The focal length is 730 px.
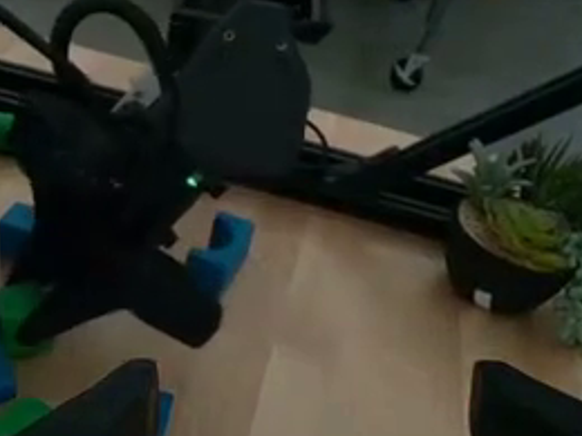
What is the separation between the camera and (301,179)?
0.620m

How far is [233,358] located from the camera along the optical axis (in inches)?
18.13

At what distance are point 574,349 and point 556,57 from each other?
3.133m

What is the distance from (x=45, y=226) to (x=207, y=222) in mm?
198

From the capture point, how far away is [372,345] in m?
0.500

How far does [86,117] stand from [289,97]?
0.106 metres

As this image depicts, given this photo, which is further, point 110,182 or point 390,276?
point 390,276

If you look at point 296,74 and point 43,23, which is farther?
point 43,23

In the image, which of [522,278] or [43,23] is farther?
[43,23]

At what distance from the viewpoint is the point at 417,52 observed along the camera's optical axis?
277.0cm

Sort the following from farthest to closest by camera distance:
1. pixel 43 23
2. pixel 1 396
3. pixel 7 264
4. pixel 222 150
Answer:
1. pixel 43 23
2. pixel 7 264
3. pixel 1 396
4. pixel 222 150

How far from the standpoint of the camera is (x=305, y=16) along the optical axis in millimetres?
393

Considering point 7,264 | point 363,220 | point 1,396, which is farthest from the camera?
point 363,220

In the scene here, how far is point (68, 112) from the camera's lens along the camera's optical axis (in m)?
0.359

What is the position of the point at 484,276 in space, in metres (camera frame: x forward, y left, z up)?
(0.535, -0.141, -0.043)

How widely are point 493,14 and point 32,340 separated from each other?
144.99 inches

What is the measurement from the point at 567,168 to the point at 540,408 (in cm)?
48.5

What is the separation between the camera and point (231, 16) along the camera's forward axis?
31.7 cm

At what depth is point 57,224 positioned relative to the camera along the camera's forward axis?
1.252 feet

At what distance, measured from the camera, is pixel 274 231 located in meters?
0.583

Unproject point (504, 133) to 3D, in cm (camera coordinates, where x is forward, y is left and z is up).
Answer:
(56.5, -16.2, 6.4)

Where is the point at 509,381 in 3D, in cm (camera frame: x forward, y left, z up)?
(9.8, -2.9, -2.2)

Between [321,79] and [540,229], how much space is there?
222.2 cm
